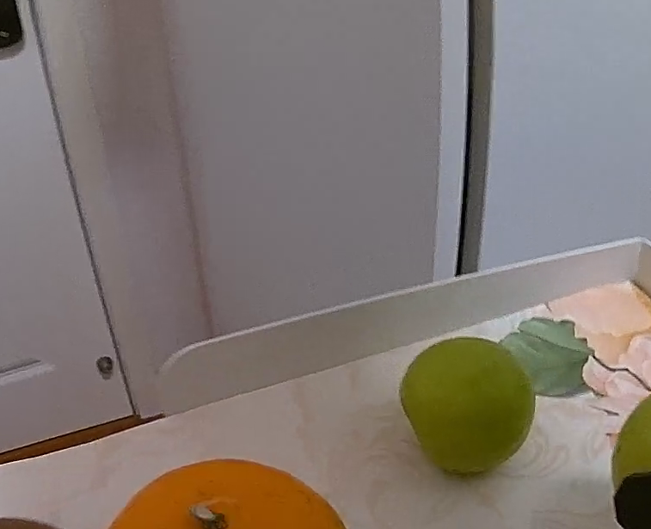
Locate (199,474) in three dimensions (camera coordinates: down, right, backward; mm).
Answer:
(43, -26, -127)

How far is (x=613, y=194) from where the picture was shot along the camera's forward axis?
42.1cm

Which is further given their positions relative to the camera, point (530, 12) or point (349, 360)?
point (530, 12)

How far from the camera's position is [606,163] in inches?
15.95

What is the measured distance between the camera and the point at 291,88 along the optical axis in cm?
53.4

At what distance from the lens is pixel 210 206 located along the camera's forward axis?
38.03 inches

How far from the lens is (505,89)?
34.7cm

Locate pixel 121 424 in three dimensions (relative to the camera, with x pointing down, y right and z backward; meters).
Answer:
(0.337, -0.436, -1.295)

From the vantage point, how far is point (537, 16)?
33.4 cm

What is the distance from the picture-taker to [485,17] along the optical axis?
12.83 inches

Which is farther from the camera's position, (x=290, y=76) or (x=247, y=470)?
(x=290, y=76)

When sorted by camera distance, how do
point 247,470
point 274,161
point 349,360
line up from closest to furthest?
point 247,470 < point 349,360 < point 274,161

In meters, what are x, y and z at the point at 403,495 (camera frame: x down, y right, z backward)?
(0.085, 0.031, -0.230)

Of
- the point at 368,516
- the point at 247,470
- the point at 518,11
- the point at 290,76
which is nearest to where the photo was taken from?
the point at 247,470

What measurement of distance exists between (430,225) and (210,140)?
551mm

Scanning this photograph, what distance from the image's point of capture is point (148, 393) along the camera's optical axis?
1290mm

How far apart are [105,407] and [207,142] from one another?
677 millimetres

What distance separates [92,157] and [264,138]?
51.5 centimetres

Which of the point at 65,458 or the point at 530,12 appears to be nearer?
the point at 65,458

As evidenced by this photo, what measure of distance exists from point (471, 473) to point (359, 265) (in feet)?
0.917

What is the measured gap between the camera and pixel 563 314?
1.049 ft

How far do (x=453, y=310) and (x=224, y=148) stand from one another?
0.557 m

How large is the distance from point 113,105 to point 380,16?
2.474 ft
